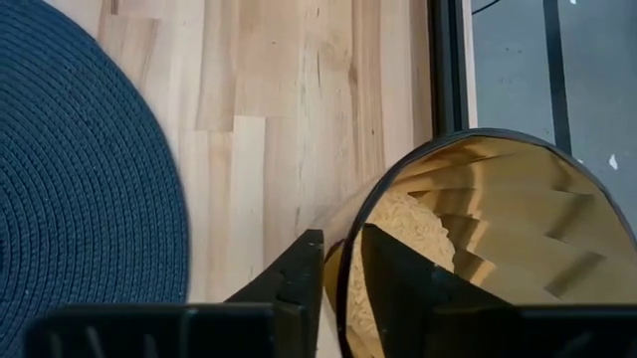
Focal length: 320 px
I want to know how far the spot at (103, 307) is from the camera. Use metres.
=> Depth: 0.03 m.
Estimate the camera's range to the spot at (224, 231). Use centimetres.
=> Its depth is about 22 cm.
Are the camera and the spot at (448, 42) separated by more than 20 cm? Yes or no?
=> yes
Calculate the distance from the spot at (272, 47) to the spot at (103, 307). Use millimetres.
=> approx 238 mm
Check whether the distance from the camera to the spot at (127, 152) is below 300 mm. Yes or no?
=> yes
